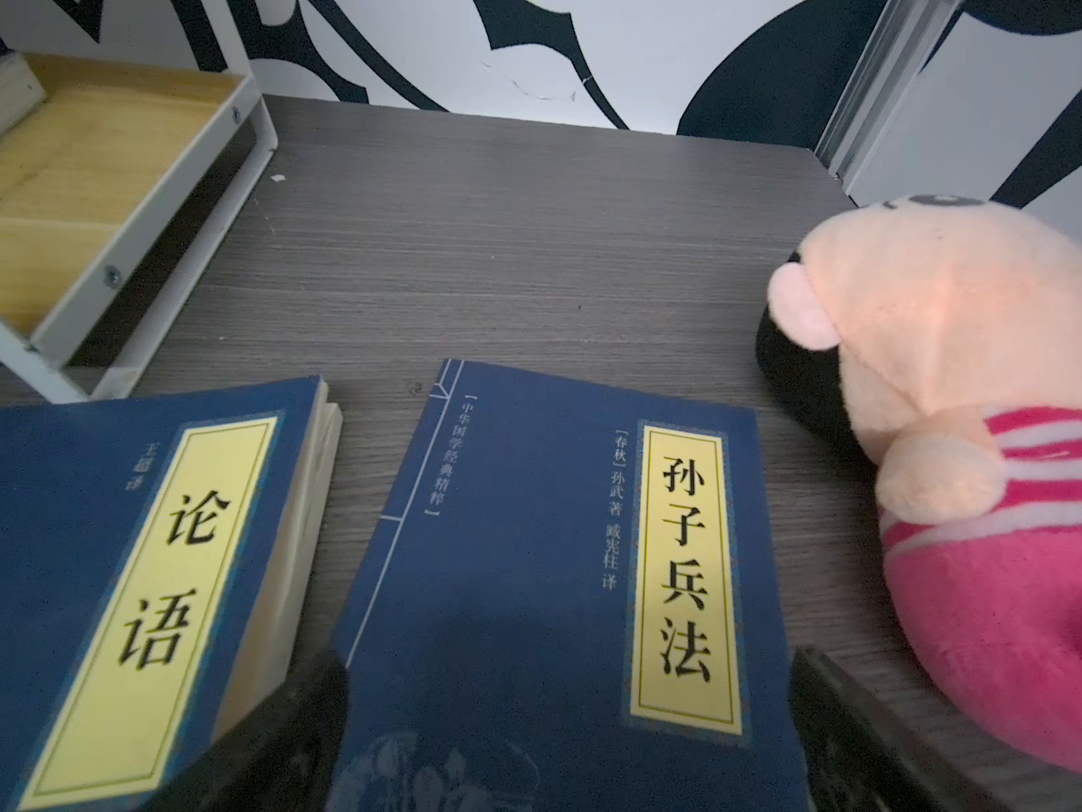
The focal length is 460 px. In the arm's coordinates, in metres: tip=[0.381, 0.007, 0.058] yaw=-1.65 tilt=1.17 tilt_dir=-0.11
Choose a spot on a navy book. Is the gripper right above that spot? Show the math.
Navy book: pixel (561, 630)
Where the gripper would land: (555, 705)
Offset right in the picture ≈ 0.002 m
Offset up in the picture ≈ 0.018 m
Picture right, in the arm's axes = (cos(yaw), sin(yaw)) = (cos(-1.65), sin(-1.65)) = (-0.079, -0.997)
Picture up, in the arm's axes = (-sin(yaw), cos(yaw)) = (0.997, -0.079)
Move = offset right × picture right + offset up × picture up = 0.002 × (-0.079, -0.997) + 0.018 × (0.997, -0.079) = (0.018, -0.003) m
Goal = tip + move = (0.381, 0.007) + (0.018, -0.003) = (0.399, 0.004) m
Distance to move = √(0.018² + (-0.003)²) = 0.018 m
Lined up (within 0.02 m)? 0.018 < 0.02, so yes
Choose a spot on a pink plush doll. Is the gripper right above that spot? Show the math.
Pink plush doll: pixel (1066, 553)
Where the gripper would land: (555, 705)
Offset right in the picture ≈ 0.122 m
Offset up in the picture ≈ 0.024 m
Picture right, in the arm's axes = (cos(yaw), sin(yaw)) = (cos(-1.65), sin(-1.65)) = (-0.079, -0.997)
Picture up, in the arm's axes = (-sin(yaw), cos(yaw)) = (0.997, -0.079)
Move = offset right × picture right + offset up × picture up = 0.122 × (-0.079, -0.997) + 0.024 × (0.997, -0.079) = (0.014, -0.124) m
Goal = tip + move = (0.381, 0.007) + (0.014, -0.124) = (0.395, -0.117) m
Distance to move = √(0.014² + (-0.124)²) = 0.125 m
Lined up (within 0.02 m)? 0.125 ≥ 0.02, so no
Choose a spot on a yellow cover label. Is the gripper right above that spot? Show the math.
Yellow cover label: pixel (106, 751)
Where the gripper would land: (555, 705)
Offset right in the picture ≈ -0.099 m
Offset up in the picture ≈ -0.010 m
Picture right, in the arm's axes = (cos(yaw), sin(yaw)) = (cos(-1.65), sin(-1.65)) = (-0.079, -0.997)
Picture up, in the arm's axes = (-sin(yaw), cos(yaw)) = (0.997, -0.079)
Move = offset right × picture right + offset up × picture up = -0.099 × (-0.079, -0.997) + (-0.010) × (0.997, -0.079) = (-0.002, 0.099) m
Goal = tip + move = (0.381, 0.007) + (-0.002, 0.099) = (0.379, 0.106) m
Distance to move = √((-0.002)² + 0.099²) = 0.099 m
Lined up (within 0.02 m)? 0.099 ≥ 0.02, so no
